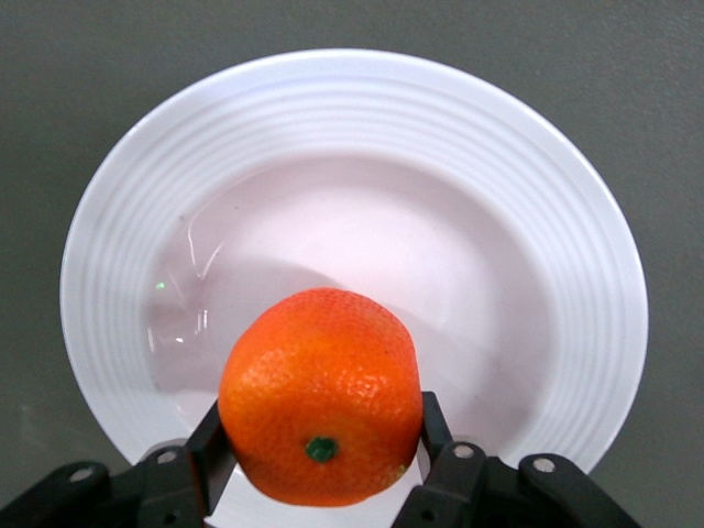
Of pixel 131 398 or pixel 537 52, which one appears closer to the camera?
pixel 537 52

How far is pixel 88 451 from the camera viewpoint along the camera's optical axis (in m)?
0.231

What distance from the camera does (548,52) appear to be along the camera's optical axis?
0.149 m

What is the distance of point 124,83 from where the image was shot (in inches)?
6.41

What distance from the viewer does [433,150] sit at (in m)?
0.141

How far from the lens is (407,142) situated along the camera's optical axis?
14.2 cm

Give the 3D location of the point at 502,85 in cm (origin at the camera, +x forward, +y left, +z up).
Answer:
(15.3, -5.3, 6.6)

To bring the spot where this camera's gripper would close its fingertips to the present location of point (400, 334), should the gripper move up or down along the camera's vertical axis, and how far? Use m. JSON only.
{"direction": "up", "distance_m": 0.040}

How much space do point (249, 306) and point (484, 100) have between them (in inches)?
4.70

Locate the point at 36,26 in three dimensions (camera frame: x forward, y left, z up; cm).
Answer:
(15.8, 11.9, 9.0)

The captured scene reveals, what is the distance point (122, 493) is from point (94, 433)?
0.150 m

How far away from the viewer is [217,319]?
182mm

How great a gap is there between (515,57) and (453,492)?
14.1 cm

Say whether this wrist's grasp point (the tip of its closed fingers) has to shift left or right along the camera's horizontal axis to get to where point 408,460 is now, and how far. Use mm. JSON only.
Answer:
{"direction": "right", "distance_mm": 27}

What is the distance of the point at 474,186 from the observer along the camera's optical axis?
0.477ft

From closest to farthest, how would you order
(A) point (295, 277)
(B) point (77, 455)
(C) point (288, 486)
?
(C) point (288, 486), (A) point (295, 277), (B) point (77, 455)

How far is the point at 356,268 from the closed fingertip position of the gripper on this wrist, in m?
0.064

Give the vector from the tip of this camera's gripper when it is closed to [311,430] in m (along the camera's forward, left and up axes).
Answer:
(-0.046, 0.002, 0.017)

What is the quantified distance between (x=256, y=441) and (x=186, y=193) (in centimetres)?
8.9

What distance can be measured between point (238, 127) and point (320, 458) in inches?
4.16

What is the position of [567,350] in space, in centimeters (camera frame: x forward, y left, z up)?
(16.0, -8.0, -3.1)

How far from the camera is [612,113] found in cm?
15.4

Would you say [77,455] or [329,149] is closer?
[329,149]

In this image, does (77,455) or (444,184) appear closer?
(444,184)

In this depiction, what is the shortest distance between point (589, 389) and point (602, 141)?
0.093 meters

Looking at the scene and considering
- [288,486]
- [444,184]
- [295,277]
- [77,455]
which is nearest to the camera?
[288,486]

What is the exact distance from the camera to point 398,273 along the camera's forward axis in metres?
0.172
